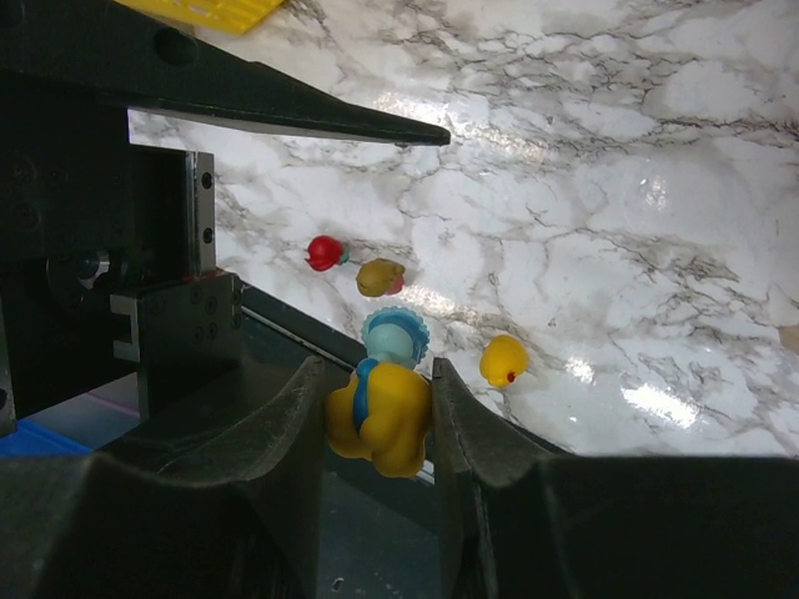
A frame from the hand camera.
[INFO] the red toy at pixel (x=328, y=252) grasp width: 4.2 centimetres
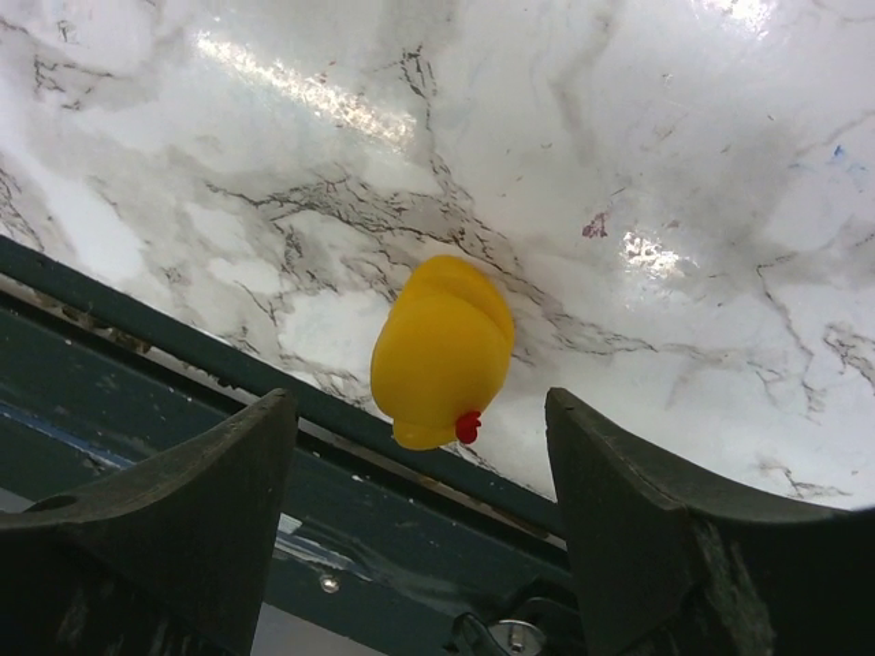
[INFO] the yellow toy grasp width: 3.7 centimetres
